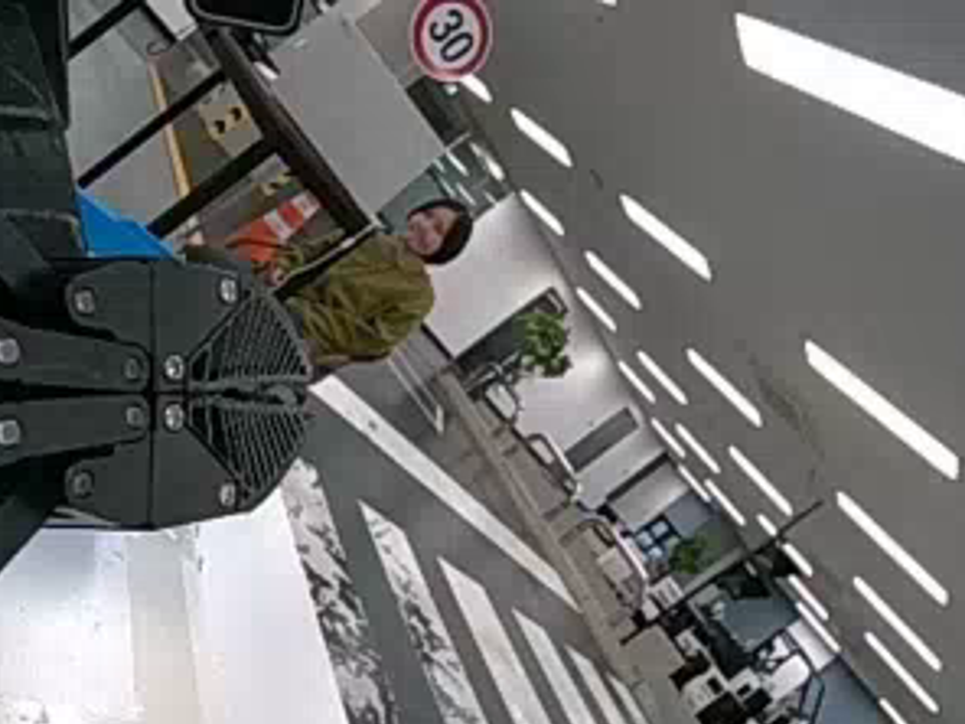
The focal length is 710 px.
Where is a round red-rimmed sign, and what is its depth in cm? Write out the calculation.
Position in the image: (454, 37)
Edge pixels: (412, 42), (490, 42)
Span in the image = 490 - 412 = 78 px
Physical span ≈ 41.0 cm
Distance from the camera = focal length × physical span / span in the image = 710 × 41.0 / 78 = 373.2 cm
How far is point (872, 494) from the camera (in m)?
5.786
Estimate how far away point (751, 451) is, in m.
7.521
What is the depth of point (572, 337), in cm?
813.4
